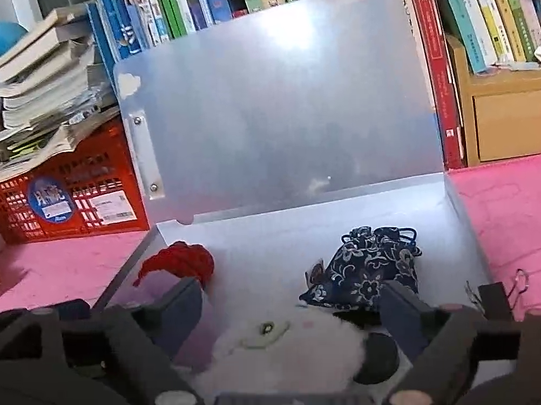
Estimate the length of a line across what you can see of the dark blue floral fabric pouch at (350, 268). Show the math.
Actual size: about 7.2 cm
Edges: (312, 267), (415, 271)
Apparent size = sqrt((415 - 312)^2 + (271 - 267)^2) = 103 px
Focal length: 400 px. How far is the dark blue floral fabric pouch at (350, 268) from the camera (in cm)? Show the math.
Distance = focal length * actual size / apparent size = 400 * 7.2 / 103 = 28.0 cm
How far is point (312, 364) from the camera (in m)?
0.196
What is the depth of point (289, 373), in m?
0.195
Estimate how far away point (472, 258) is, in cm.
24.6
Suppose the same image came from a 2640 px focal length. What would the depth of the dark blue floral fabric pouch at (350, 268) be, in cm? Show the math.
Distance = focal length * actual size / apparent size = 2640 * 7.2 / 103 = 184.5 cm
